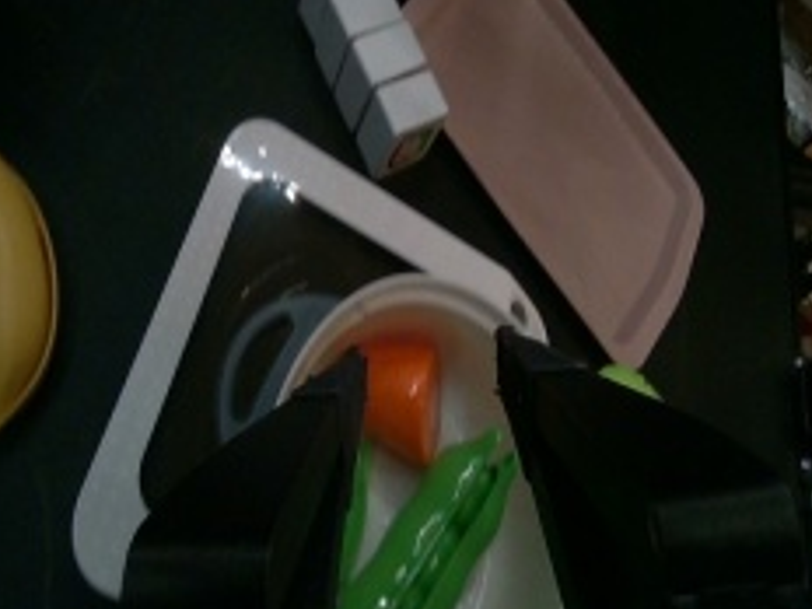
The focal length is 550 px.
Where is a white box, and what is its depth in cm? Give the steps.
Position in the image: (404, 120)
Edges: (360, 141), (446, 103)
Size in the image = √((446 - 360)² + (141 - 103)²) = 94 px
True size ≈ 4.5 cm
Depth = focal length × true size / size in the image = 550 × 4.5 / 94 = 26.3 cm
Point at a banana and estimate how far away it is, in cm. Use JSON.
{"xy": [15, 267], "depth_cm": 19.0}
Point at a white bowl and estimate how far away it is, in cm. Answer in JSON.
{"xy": [512, 596], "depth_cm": 21.1}
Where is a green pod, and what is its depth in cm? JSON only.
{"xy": [442, 596], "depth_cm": 19.7}
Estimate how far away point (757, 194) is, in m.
0.418
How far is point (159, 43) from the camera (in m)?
0.259
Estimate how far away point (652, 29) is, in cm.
42.0
